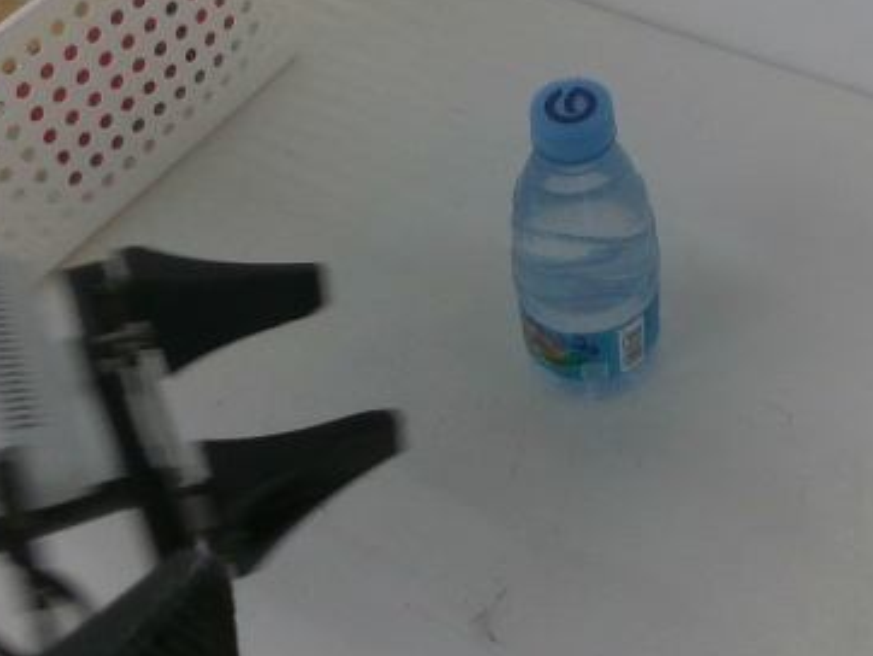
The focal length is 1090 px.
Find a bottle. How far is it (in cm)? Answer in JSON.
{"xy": [584, 249], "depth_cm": 44.5}
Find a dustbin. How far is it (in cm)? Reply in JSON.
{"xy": [49, 54], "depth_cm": 53.1}
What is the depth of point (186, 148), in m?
0.650
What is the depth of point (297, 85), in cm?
68.2
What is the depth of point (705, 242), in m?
0.578
